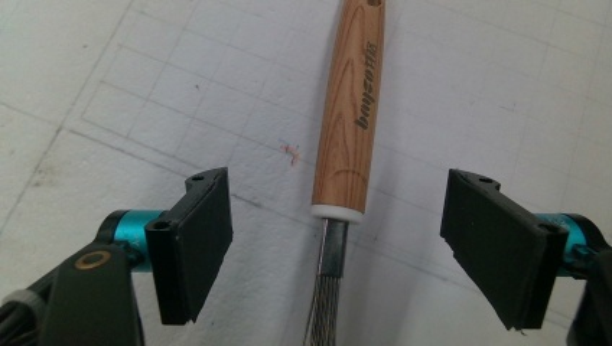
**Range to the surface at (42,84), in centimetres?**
14.4

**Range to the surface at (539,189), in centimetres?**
13.7

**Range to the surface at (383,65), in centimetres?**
14.8

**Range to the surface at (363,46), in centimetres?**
12.7

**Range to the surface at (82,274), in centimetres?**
5.9

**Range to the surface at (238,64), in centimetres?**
14.7

